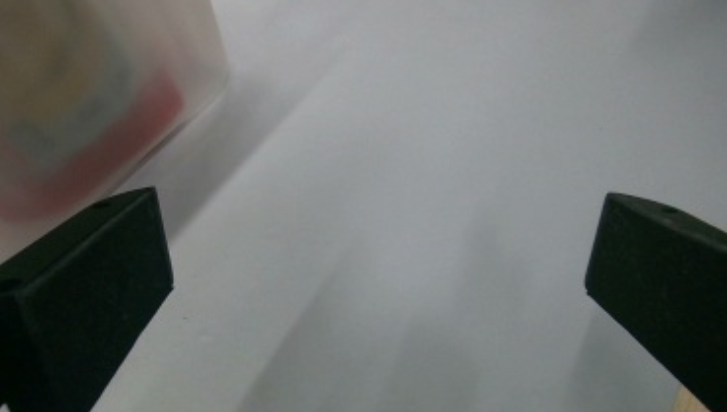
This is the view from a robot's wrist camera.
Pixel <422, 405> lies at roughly 5 inches from the camera.
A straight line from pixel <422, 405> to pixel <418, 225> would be 2 inches long.
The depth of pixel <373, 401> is 5 inches.
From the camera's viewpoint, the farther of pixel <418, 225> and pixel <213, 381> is pixel <418, 225>.
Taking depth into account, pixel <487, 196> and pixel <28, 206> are 6 inches apart.
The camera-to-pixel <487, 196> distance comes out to 6 inches.
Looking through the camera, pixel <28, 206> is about 6 inches away.
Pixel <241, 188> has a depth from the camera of 7 inches.
